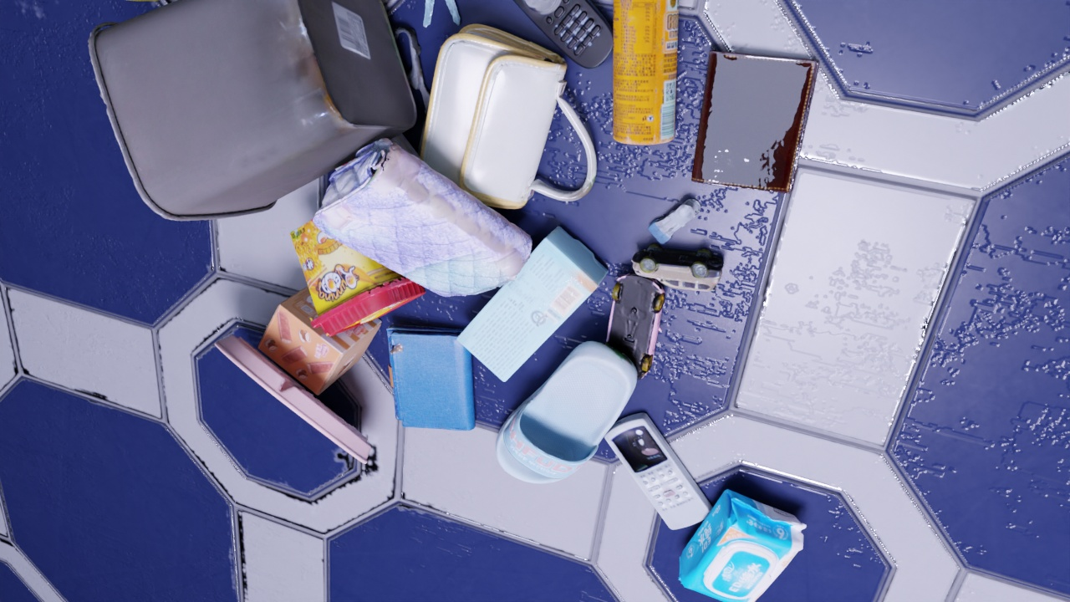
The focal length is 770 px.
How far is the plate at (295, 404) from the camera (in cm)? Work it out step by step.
Edges: (222, 339), (370, 458)
True size ≈ 23.0 cm
Size in pixels = √((370 − 222)² + (458 − 339)²) = 190 px
Depth = focal length × true size / size in pixels = 770 × 23.0 / 190 = 93.2 cm
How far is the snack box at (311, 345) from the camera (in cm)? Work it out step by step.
Edges: (377, 319), (315, 395)
True size ≈ 11.7 cm
Size in pixels = √((377 − 315)² + (395 − 319)²) = 98 px
Depth = focal length × true size / size in pixels = 770 × 11.7 / 98 = 91.9 cm
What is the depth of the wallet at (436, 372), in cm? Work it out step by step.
Edges: (431, 329), (431, 428)
True size ≈ 12.0 cm
Size in pixels = 428 − 329 = 99 px
Depth = focal length × true size / size in pixels = 770 × 12.0 / 99 = 93.3 cm
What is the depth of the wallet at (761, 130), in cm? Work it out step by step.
Edges: (766, 56), (746, 188)
True size ≈ 12.3 cm
Size in pixels = √((766 − 746)² + (188 − 56)²) = 134 px
Depth = focal length × true size / size in pixels = 770 × 12.3 / 134 = 70.7 cm
